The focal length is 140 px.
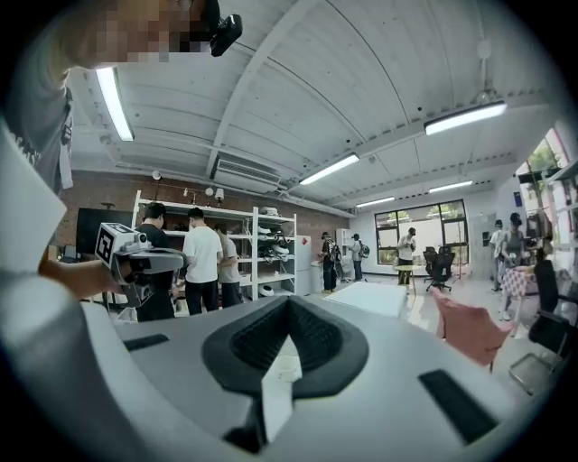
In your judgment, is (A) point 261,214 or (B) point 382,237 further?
(B) point 382,237

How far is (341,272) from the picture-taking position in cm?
326.9

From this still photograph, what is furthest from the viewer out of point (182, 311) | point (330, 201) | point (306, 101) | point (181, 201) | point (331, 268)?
point (330, 201)

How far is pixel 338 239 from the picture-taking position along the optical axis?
5070mm

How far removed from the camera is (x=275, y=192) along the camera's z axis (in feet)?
11.191

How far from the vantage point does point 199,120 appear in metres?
1.322

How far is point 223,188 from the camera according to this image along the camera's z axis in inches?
106.74

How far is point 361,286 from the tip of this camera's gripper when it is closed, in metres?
1.678

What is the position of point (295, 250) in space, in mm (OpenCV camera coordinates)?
(121, 498, 2987)

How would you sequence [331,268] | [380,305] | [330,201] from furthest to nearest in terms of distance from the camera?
[330,201], [331,268], [380,305]

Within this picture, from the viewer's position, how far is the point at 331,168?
2.075 m

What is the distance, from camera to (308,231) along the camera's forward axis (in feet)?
13.918

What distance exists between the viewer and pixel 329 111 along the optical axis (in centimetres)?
137.2

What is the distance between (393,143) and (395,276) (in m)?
4.789

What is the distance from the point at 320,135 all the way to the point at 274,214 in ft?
5.548

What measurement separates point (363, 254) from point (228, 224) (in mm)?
3910

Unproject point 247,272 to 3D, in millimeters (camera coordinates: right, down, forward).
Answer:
(-803, 836, 2393)

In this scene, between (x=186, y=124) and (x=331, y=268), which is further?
(x=331, y=268)

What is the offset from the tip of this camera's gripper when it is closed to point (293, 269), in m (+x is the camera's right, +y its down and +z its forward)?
(0.069, 0.883, 2.889)

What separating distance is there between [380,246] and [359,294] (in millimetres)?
4890

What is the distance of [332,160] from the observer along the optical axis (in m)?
2.381

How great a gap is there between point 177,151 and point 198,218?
1578 millimetres

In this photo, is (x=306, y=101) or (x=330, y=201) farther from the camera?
(x=330, y=201)

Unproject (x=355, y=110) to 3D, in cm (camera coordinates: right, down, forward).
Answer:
(81.9, -148.1, 130.0)

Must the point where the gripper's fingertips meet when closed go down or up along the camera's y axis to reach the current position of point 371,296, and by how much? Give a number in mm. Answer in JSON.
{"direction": "down", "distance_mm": 587}

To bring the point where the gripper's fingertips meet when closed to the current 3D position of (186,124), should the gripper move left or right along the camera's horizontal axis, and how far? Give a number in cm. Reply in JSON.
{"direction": "left", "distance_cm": 142.1}

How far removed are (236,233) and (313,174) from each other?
1973mm
